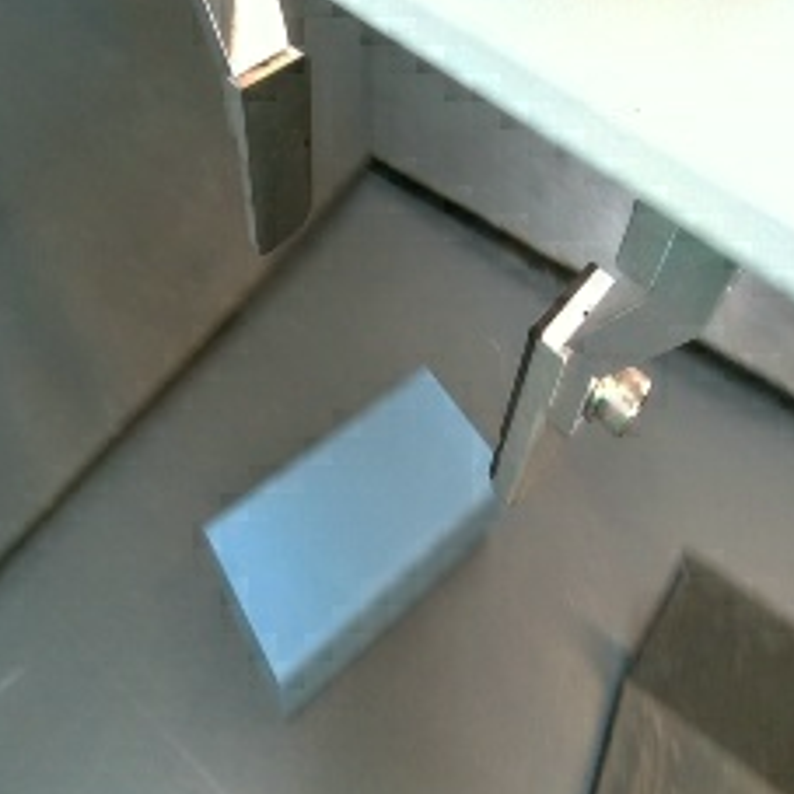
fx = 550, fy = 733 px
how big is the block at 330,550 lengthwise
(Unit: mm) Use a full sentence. The longest side of the block at 330,550 is approximately 100 mm.
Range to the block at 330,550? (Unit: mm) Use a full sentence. The range from the camera to the block at 330,550 is 184 mm.
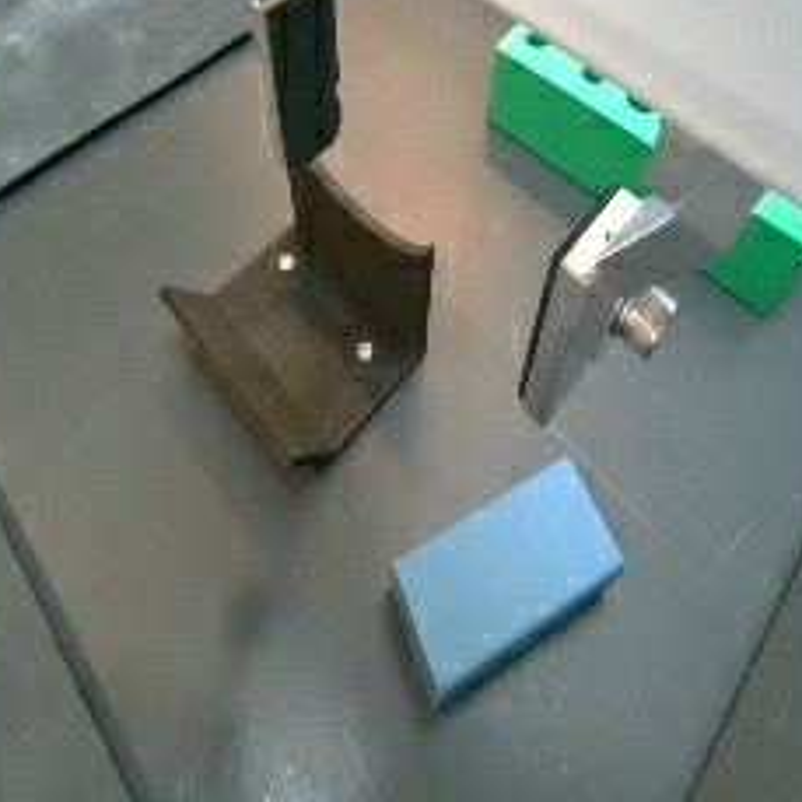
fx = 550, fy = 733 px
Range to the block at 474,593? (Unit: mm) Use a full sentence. The range from the camera to the block at 474,593 is 251 mm.
